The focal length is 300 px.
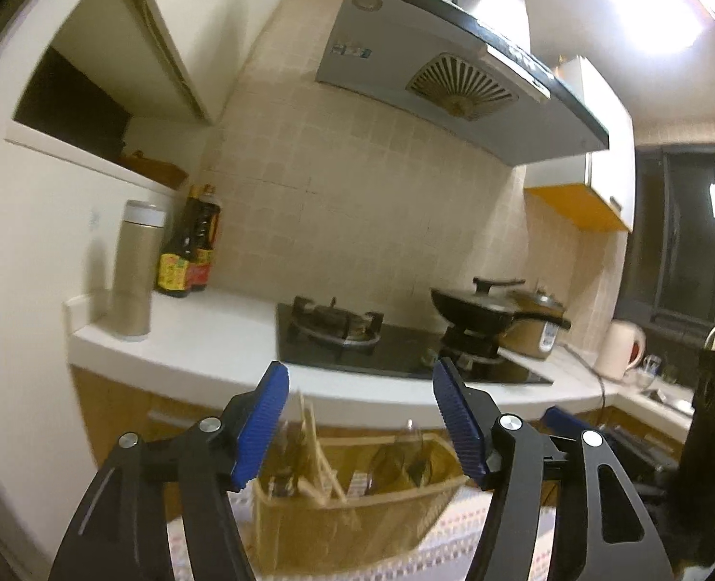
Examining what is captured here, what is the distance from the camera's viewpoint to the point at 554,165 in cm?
95.8

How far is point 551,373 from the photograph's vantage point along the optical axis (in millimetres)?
785

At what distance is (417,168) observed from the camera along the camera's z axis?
3.257 ft

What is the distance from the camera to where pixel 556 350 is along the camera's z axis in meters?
1.220

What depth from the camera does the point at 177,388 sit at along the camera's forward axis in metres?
0.336

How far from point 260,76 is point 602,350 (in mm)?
1671

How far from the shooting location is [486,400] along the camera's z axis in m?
0.096

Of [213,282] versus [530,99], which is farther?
[213,282]

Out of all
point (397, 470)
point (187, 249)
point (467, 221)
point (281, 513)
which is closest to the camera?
point (281, 513)

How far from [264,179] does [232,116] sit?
25.9 cm

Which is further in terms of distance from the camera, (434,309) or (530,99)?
(434,309)

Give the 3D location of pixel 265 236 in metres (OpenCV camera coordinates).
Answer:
(-0.291, -0.170, 0.901)

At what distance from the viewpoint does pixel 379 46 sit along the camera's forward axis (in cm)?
61.2

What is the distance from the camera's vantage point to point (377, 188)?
968 millimetres

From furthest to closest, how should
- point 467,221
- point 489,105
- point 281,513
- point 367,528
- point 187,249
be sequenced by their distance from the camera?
1. point 467,221
2. point 489,105
3. point 187,249
4. point 367,528
5. point 281,513

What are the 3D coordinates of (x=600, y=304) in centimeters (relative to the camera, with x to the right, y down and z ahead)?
(126.6, 7.4, 116.6)

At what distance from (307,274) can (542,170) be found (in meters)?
1.075

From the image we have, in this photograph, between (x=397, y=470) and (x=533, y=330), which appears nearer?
(x=397, y=470)

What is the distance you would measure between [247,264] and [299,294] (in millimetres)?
199

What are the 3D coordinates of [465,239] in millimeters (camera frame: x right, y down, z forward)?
(423, -200, 1094)

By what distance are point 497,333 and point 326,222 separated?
630 millimetres

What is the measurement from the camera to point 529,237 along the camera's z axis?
1187mm

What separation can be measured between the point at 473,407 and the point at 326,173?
93.5 cm
